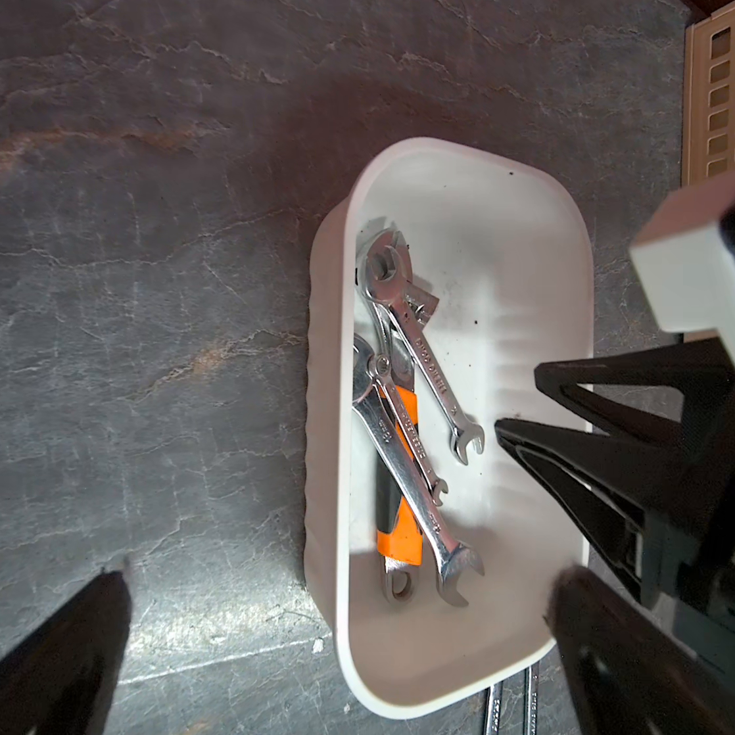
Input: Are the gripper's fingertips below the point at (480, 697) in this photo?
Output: no
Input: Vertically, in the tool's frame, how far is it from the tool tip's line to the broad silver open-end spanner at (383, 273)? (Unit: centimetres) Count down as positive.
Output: -0.8
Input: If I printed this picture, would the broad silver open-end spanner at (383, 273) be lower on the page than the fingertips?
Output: no
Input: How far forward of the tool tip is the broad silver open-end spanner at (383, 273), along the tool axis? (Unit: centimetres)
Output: 17.3
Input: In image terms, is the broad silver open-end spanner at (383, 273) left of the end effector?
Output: no
